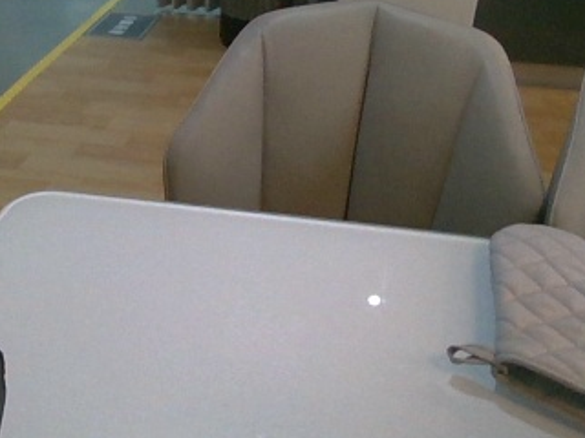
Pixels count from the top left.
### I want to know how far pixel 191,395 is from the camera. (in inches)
22.4

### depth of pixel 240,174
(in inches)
35.9

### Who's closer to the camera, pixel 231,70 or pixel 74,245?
pixel 74,245

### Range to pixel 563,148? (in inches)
34.9

